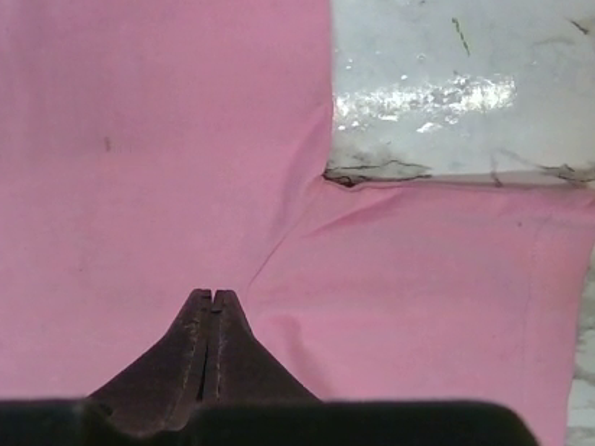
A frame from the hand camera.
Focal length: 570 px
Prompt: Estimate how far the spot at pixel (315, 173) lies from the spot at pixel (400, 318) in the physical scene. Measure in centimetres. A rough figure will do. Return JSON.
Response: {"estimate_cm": 8}

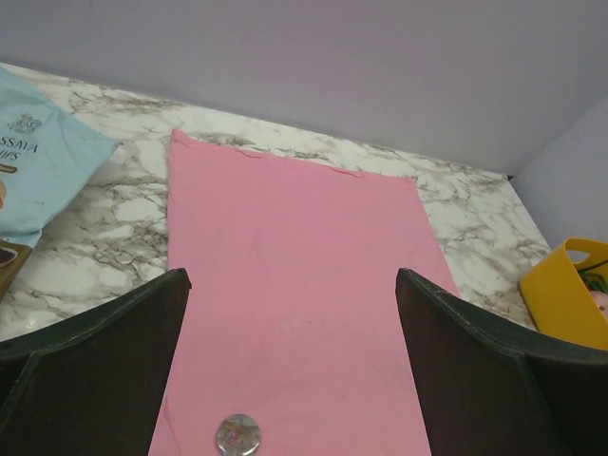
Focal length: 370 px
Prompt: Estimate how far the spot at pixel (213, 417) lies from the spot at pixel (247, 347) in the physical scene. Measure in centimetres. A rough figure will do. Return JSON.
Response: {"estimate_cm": 8}

